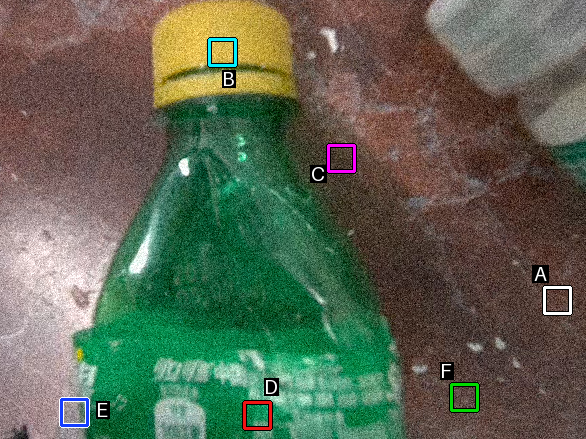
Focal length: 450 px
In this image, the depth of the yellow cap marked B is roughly 8.5 centimeters.
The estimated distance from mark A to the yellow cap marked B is 10.0 centimeters.
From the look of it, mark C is 11.6 centimeters from the camera.
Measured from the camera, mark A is 12.4 centimeters away.
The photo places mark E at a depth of 12.0 centimeters.
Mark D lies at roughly 7.8 centimeters from the camera.
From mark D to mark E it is 7.1 centimeters.
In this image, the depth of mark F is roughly 12.6 centimeters.
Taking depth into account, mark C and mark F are 6.6 centimeters apart.
